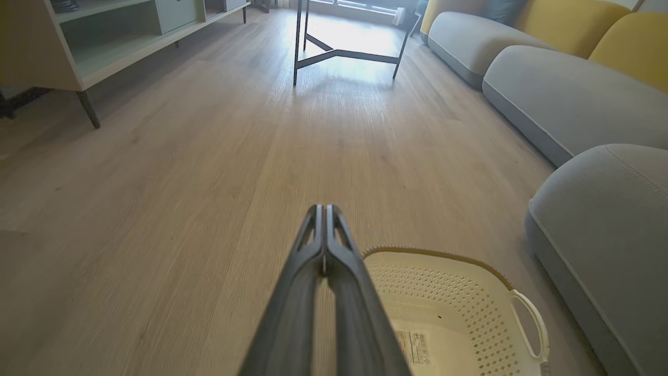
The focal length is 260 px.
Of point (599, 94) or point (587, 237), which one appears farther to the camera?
point (599, 94)

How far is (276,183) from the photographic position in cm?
79.2

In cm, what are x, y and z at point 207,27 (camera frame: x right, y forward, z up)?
(-94.7, 192.4, 116.4)

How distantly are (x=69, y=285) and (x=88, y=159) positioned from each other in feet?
1.45

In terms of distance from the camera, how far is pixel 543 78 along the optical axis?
1.11m

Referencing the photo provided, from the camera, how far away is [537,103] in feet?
3.69

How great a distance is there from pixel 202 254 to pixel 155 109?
2.447 feet

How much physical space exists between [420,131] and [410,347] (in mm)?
903

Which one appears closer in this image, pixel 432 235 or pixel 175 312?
pixel 175 312

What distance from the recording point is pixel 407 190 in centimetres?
84.3

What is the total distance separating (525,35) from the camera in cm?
160.7

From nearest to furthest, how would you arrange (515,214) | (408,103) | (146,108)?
(515,214) < (146,108) < (408,103)

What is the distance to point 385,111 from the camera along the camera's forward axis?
125.5 centimetres

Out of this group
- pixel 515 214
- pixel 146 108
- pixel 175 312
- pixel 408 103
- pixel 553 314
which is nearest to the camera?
pixel 175 312

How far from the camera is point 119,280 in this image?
1.705 ft

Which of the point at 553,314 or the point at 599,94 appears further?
the point at 599,94

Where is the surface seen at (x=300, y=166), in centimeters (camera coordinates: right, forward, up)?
(-10.5, 86.3, 4.4)

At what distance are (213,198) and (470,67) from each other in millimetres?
1743

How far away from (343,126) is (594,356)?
998mm

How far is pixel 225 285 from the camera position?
0.54 metres

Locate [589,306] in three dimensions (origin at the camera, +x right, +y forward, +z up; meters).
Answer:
(0.525, 0.488, -0.258)

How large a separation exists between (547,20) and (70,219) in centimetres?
270.0

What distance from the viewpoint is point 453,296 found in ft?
1.71
